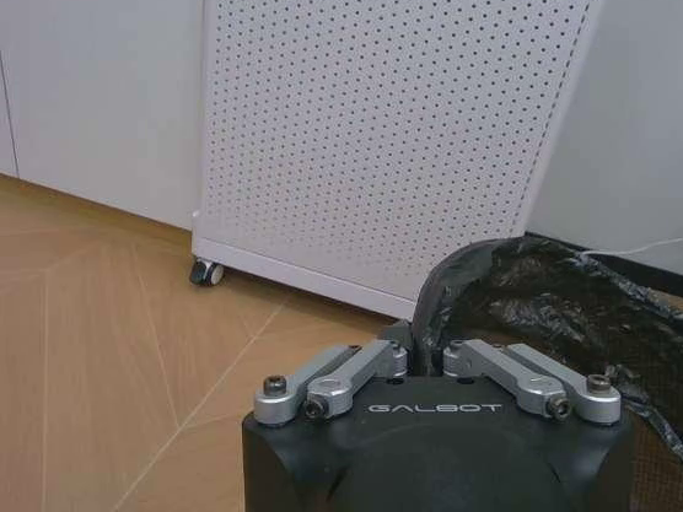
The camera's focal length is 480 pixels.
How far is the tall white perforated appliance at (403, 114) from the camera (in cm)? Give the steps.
True size ~ 52.2 cm
Edges: (205, 105), (559, 122)
Apparent size = sqrt((559 - 205)**2 + (122 - 105)**2) = 354 px
Distance from the camera = focal length * true size / apparent size = 480 * 52.2 / 354 = 70.8 cm
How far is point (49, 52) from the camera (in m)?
0.811
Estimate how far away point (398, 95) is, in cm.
67.2
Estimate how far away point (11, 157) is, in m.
0.914
